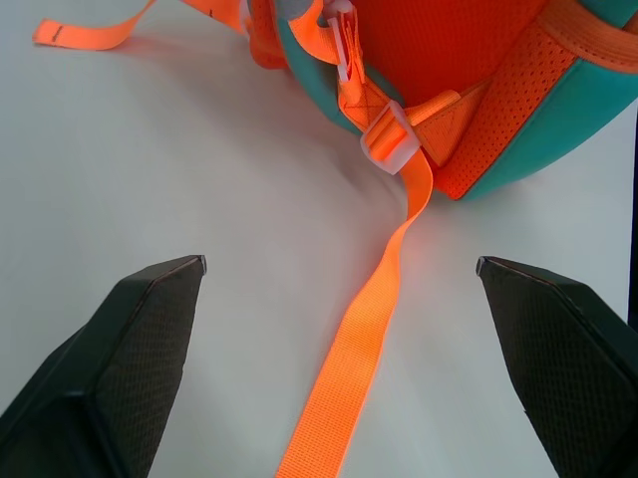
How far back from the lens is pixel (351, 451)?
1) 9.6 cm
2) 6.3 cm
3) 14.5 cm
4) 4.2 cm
3) 14.5 cm
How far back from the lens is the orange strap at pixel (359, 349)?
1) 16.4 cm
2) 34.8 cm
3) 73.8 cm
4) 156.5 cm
1) 16.4 cm
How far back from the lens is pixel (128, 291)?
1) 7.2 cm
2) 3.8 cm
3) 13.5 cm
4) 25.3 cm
1) 7.2 cm
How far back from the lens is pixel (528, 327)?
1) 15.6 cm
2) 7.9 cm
2) 7.9 cm
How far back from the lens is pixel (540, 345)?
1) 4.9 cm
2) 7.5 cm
2) 7.5 cm
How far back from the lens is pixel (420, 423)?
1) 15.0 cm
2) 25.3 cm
1) 15.0 cm
